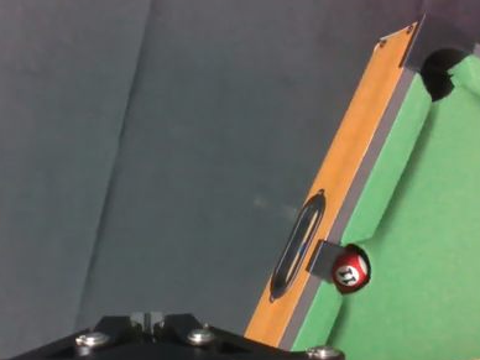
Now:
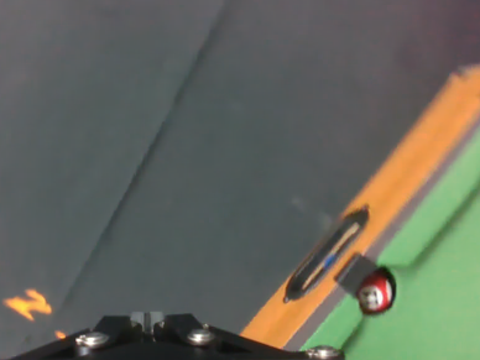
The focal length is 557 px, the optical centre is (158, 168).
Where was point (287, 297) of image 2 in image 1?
[273, 295]
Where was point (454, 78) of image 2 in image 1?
[378, 49]
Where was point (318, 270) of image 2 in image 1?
[295, 261]
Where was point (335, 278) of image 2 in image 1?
[307, 269]
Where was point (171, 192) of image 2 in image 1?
[138, 224]
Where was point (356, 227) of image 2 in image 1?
[317, 213]
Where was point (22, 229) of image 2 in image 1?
[6, 298]
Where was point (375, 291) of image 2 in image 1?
[349, 269]
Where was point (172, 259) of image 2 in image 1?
[156, 287]
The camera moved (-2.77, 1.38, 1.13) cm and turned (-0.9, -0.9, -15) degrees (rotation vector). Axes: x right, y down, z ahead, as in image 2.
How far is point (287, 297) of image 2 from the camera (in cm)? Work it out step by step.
Same point in image 1: (273, 295)
Lens distortion: small
Without the rotation = (273, 295) rotated by (0.9, 0.9, 15) degrees = (246, 313)
Parallax in x = 246 − 287 = -41 px
Pixels from centre = 246 − 158 = 88 px
Depth = (focal length × move right − pixels from centre × move ahead) / parallax = (557 × (-2.77) − 88 × 1.13) / (-41) = (-1542.89 − 99.44) / (-41) = -1642.33 / (-41) = 40.1 cm
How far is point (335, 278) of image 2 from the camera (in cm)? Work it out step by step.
Same point in image 1: (307, 269)
Lens distortion: small
Without the rotation = (307, 269) rotated by (0.9, 0.9, 15) degrees = (286, 297)
Parallax in x = 286 − 335 = -49 px
Pixels from centre = 286 − 158 = 128 px
Depth = (focal length × move right − pixels from centre × move ahead) / parallax = (557 × (-2.77) − 128 × 1.13) / (-49) = (-1542.89 − 144.64) / (-49) = -1687.53 / (-49) = 34.4 cm
